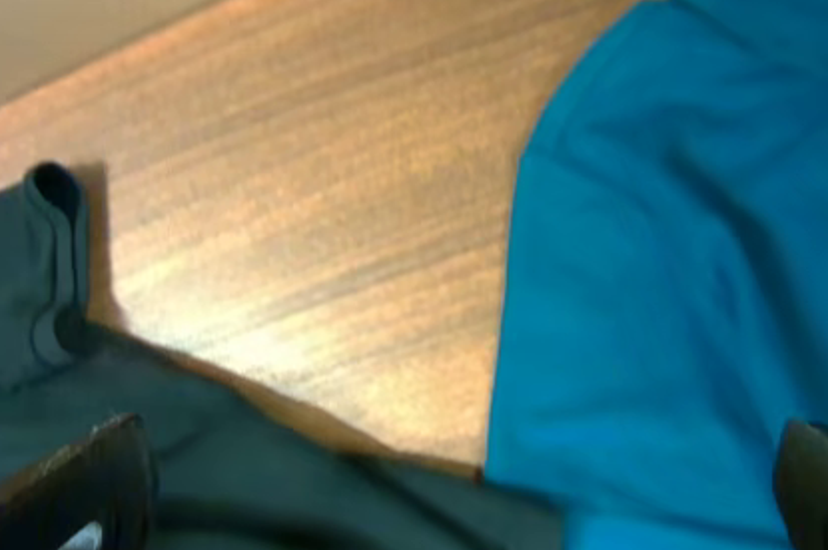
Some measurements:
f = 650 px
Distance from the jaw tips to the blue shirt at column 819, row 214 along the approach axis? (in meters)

0.231

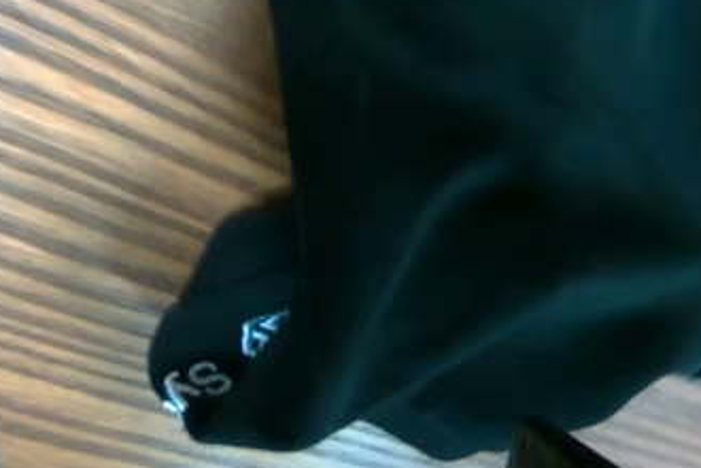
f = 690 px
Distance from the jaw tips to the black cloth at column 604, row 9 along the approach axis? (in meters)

0.065

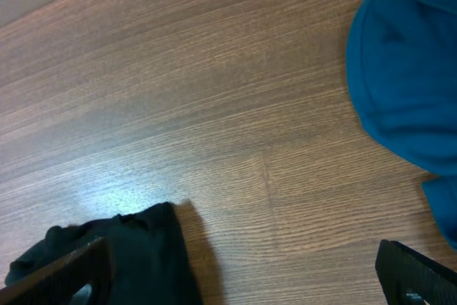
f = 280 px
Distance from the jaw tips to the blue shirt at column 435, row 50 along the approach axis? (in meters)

0.173

